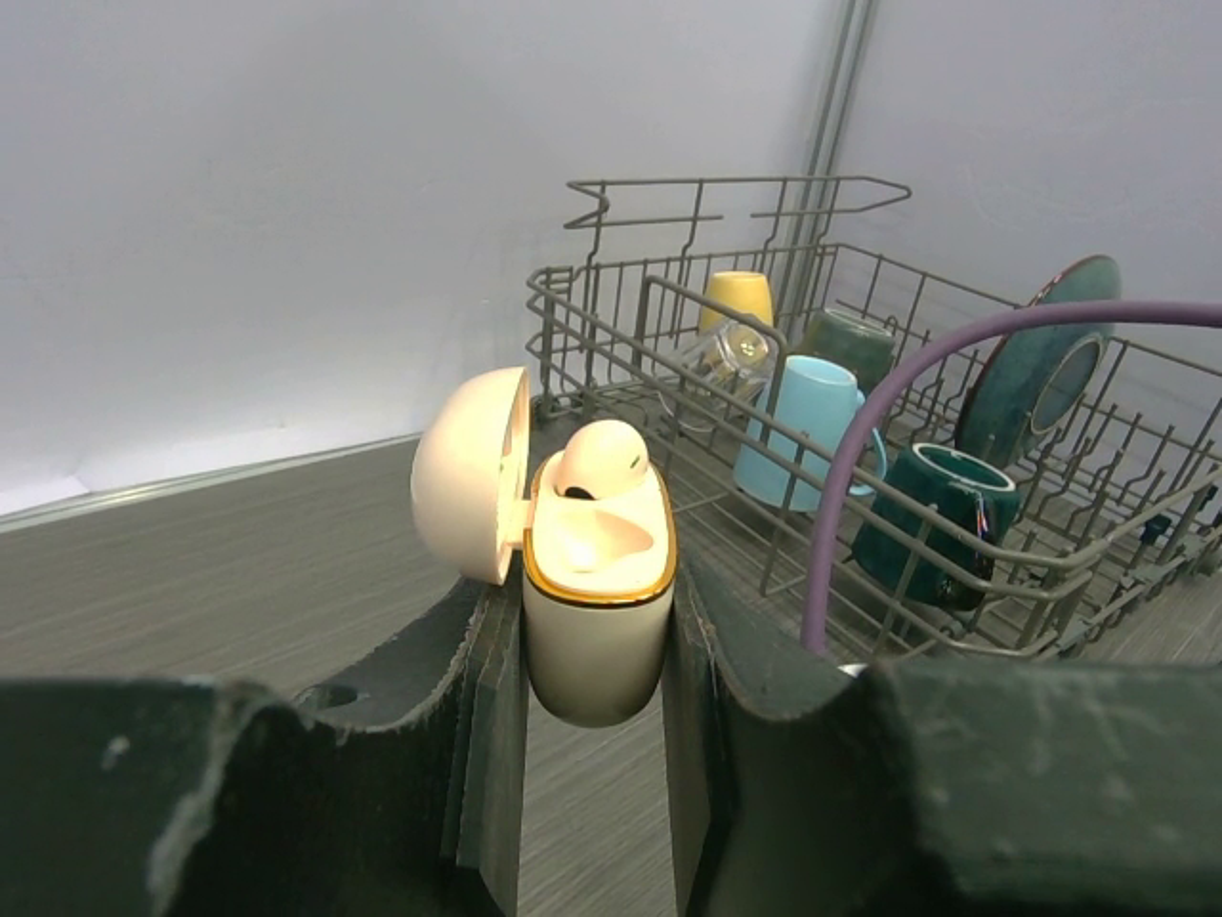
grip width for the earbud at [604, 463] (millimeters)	15
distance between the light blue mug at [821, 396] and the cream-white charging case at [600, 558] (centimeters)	47.3
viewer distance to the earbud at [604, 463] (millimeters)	121
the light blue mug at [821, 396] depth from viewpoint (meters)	0.550
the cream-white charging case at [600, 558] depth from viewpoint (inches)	4.2
